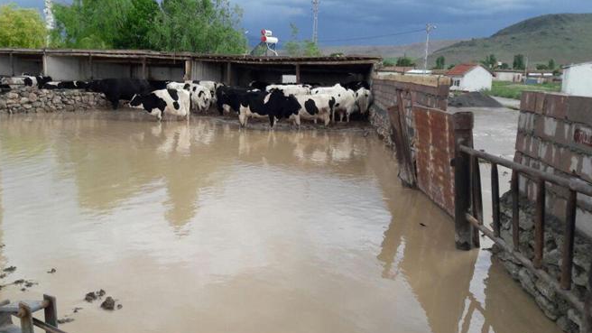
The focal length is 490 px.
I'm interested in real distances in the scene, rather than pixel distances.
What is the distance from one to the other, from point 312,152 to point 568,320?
8.76 meters

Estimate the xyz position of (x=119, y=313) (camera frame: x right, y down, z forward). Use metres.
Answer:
(-1.45, 1.21, 3.93)

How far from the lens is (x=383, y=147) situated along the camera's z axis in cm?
1298

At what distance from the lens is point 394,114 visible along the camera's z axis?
8.21 metres

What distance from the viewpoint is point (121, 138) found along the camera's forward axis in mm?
13342

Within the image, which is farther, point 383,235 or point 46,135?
point 46,135

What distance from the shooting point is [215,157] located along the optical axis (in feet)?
36.1

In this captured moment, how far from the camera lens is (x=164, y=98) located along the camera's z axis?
17.8m

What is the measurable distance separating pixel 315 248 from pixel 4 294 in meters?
3.09

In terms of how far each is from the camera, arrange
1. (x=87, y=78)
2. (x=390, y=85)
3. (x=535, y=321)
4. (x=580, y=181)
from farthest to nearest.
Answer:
(x=87, y=78) → (x=390, y=85) → (x=535, y=321) → (x=580, y=181)

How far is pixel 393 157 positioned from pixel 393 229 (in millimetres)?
5368

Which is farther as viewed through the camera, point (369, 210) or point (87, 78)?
point (87, 78)

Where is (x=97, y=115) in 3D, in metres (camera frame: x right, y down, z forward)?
(-7.78, -1.97, 18.81)

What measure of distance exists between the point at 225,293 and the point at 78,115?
16.7m

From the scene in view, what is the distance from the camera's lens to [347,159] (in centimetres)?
1130

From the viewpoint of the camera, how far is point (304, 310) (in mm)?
4114

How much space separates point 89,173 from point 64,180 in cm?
62

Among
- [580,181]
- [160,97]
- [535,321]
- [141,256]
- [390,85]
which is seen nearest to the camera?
[580,181]

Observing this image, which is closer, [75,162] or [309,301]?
[309,301]

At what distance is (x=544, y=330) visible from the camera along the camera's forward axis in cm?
386

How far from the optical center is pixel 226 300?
4.23 meters

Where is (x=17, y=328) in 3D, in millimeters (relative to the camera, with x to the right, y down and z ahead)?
(-1104, 644, 1892)

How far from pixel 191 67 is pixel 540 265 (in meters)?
20.9
